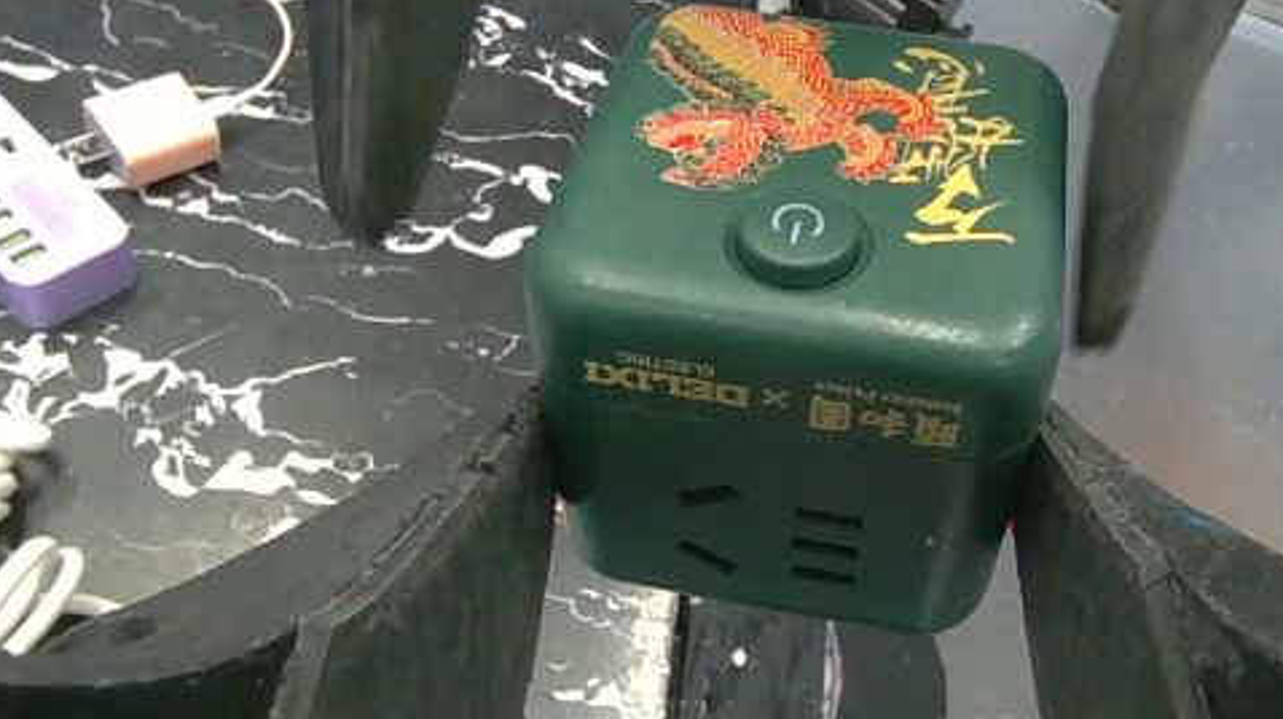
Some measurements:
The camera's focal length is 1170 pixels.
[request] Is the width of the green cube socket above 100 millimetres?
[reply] nope
